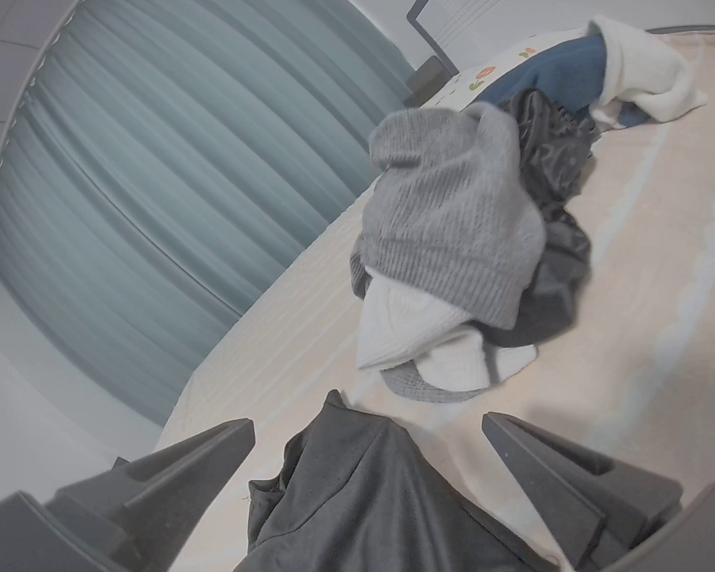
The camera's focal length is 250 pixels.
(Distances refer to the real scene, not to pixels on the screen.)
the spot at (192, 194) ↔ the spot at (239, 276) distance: 533 mm.
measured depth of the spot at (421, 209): 123 mm.
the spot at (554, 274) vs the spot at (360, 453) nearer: The spot at (554, 274).
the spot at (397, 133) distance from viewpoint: 176 mm.
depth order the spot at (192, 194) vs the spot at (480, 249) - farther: The spot at (192, 194).
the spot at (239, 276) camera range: 1395 mm.
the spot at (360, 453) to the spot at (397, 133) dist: 234 mm.
